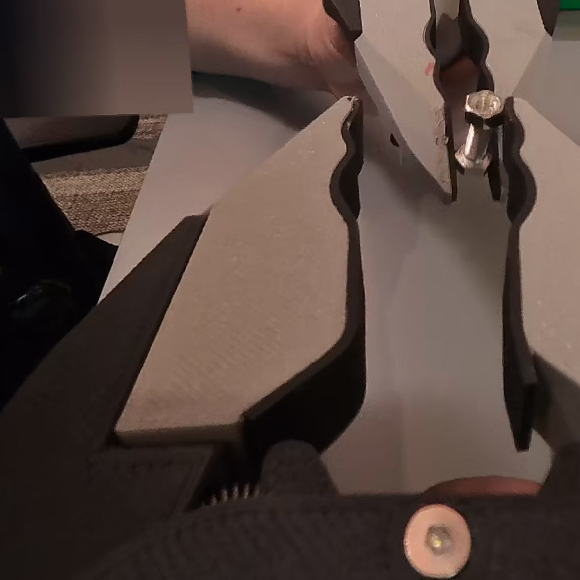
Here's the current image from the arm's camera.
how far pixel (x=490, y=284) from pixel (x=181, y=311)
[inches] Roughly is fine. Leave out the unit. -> 9
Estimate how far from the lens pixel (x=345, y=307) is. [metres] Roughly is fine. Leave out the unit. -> 0.08
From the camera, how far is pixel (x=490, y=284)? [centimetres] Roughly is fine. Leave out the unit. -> 27
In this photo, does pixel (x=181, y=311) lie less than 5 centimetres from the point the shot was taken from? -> no
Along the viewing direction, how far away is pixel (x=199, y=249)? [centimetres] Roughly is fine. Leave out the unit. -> 9
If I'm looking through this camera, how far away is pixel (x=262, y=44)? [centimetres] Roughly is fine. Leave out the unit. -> 35
